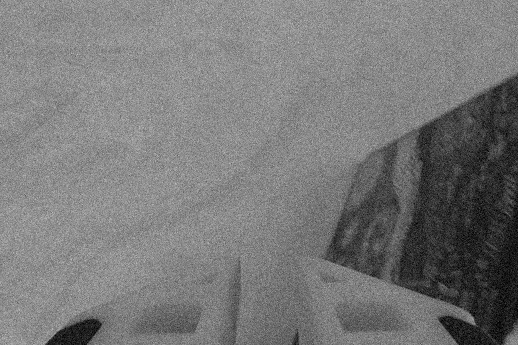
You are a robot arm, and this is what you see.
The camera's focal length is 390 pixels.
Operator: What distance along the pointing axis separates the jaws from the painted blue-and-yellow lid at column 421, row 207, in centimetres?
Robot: 9.5
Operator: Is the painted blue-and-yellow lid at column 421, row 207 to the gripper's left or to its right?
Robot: right
